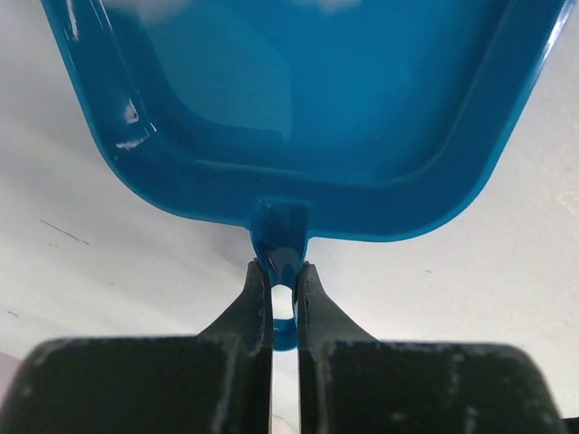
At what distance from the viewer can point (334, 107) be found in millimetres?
110

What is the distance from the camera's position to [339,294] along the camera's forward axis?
16.8cm

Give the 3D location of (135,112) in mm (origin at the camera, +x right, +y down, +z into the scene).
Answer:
(-53, -37, 116)

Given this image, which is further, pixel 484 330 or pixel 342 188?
pixel 484 330

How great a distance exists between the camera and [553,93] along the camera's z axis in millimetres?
90

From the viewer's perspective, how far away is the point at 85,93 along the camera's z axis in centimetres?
10.2

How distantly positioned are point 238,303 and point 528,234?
0.104m

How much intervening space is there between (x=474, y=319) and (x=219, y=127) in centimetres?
14.3

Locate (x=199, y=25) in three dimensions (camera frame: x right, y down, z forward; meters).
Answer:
(-0.027, -0.056, 0.098)

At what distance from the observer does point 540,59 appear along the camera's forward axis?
81 mm

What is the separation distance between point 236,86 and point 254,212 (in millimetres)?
42

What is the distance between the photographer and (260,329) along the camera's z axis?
7.7 centimetres

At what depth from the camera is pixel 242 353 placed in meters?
0.040

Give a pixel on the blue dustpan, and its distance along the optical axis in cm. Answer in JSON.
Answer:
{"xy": [298, 108], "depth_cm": 11.2}

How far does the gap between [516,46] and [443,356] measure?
0.088 m

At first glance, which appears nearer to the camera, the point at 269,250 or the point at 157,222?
the point at 269,250

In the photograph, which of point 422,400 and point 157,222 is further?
point 157,222

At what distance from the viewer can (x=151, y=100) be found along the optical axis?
116 millimetres
